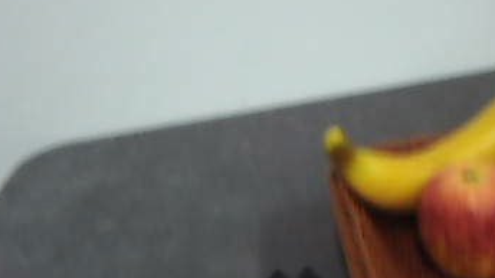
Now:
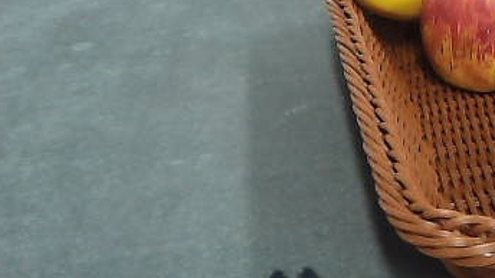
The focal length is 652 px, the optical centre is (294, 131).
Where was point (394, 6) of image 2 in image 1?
[393, 203]
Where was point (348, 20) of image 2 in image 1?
[350, 220]
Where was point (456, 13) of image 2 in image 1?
[448, 220]
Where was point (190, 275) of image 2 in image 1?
out of view
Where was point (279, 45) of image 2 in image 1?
[288, 225]
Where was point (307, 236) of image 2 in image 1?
out of view
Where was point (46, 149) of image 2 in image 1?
out of view
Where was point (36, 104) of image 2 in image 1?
out of view
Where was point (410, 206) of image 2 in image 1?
out of view
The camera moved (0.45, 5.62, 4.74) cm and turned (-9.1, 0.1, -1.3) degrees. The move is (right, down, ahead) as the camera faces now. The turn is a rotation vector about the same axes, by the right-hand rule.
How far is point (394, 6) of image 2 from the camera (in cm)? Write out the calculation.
In image 1: (393, 203)
Lens distortion: small
Without the rotation = (393, 203) rotated by (9.1, -0.1, 1.3) degrees = (391, 101)
Parallax in y = 101 - 6 = 95 px
Pixels from centre = 101 - 131 = -30 px
Depth = (focal length × move down - pixels from centre × move ahead) / parallax = (652 × 5.62 - (-30) × 4.74) / 95 = (3664.24 - (-142.2)) / 95 = 3806.44 / 95 = 40.1 cm
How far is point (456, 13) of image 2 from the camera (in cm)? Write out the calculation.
In image 1: (448, 220)
Lens distortion: small
Without the rotation = (448, 220) rotated by (9.1, -0.1, 1.3) degrees = (444, 119)
Parallax in y = 119 - 13 = 106 px
Pixels from centre = 119 - 131 = -12 px
Depth = (focal length × move down - pixels from centre × move ahead) / parallax = (652 × 5.62 - (-12) × 4.74) / 106 = (3664.24 - (-56.88)) / 106 = 3721.12 / 106 = 35.1 cm
